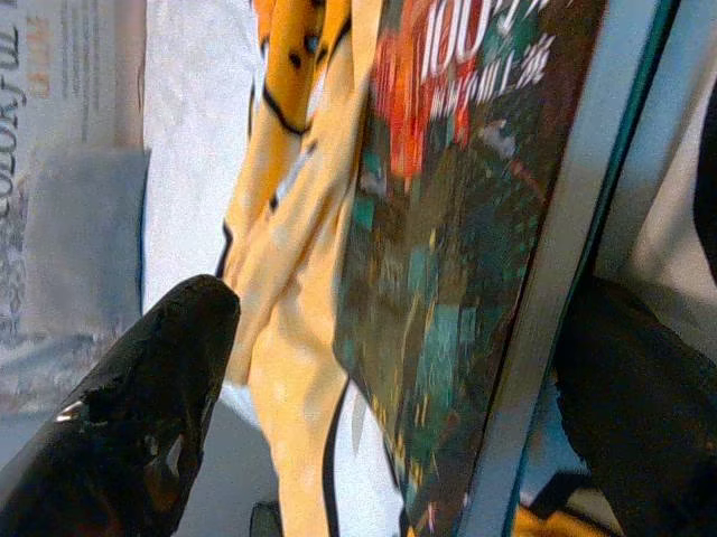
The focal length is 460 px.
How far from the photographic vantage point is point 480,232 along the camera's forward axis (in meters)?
0.090

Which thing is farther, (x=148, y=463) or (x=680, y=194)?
(x=680, y=194)

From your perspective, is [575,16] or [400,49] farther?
[400,49]

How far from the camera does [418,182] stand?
12.8 cm

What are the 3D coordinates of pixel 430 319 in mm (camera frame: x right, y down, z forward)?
(18, 14, 109)

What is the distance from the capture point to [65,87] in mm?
989

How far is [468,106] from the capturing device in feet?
0.325

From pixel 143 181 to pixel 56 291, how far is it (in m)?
0.274

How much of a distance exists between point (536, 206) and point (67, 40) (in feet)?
4.017

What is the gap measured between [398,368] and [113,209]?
3.024ft

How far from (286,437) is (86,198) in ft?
2.795

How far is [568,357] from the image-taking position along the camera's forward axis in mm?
81

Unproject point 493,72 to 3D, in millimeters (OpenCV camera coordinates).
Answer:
(27, -37, 89)

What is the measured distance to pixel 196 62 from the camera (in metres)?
0.605

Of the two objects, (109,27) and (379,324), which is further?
(109,27)

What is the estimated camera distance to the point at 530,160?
0.253 ft

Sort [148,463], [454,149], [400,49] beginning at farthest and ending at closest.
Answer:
[400,49], [454,149], [148,463]

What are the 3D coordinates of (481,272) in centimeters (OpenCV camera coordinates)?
(2.4, 0.2, 8.8)

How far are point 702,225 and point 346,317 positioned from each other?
0.129 meters

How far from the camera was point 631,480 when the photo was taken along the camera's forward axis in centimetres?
7.0

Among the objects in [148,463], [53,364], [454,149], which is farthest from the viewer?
[53,364]

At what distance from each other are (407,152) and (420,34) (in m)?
0.034

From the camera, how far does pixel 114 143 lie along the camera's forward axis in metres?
1.012
